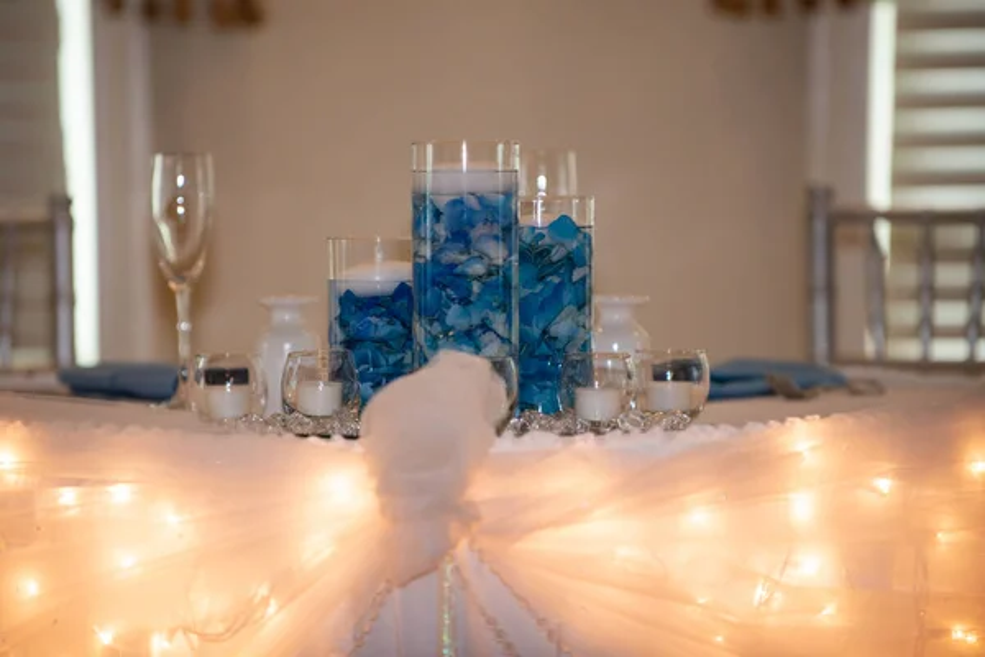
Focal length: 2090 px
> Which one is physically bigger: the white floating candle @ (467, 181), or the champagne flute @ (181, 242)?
The champagne flute
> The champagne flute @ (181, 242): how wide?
0.05 metres
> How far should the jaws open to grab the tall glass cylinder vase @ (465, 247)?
0.08 metres
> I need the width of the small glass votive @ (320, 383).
0.06 metres
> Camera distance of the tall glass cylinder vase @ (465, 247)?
1.62 metres
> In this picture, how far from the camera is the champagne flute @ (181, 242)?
2.00 metres
